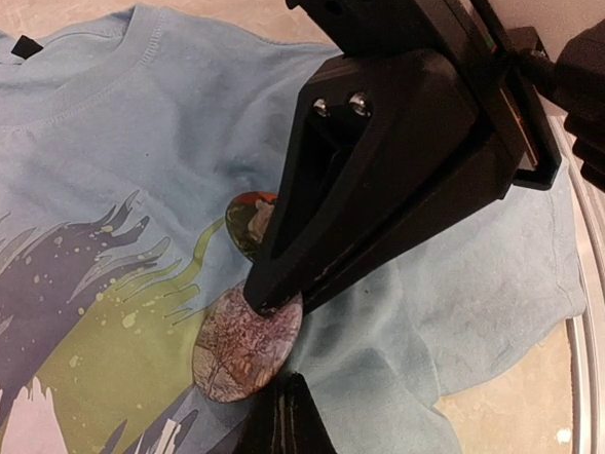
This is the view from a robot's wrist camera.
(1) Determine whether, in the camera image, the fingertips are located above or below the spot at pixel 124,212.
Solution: below
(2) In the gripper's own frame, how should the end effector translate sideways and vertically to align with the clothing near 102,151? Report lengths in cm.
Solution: 8.6 centimetres left; 4.1 centimetres up
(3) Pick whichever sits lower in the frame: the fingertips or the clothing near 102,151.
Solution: the fingertips
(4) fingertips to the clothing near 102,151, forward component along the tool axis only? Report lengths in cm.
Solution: 9.5 centimetres
